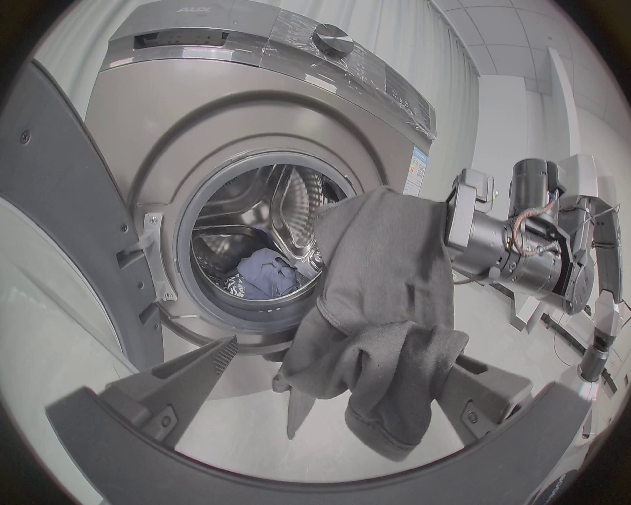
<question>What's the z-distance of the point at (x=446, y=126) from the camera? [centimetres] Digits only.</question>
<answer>108.0</answer>
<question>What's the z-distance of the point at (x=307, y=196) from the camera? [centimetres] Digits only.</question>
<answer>56.3</answer>
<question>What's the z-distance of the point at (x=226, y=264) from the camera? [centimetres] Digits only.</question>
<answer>54.0</answer>
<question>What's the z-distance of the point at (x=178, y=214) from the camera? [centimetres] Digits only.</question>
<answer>17.2</answer>
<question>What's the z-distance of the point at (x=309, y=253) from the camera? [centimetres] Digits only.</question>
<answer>63.3</answer>
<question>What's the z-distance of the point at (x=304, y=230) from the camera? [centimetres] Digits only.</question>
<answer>61.0</answer>
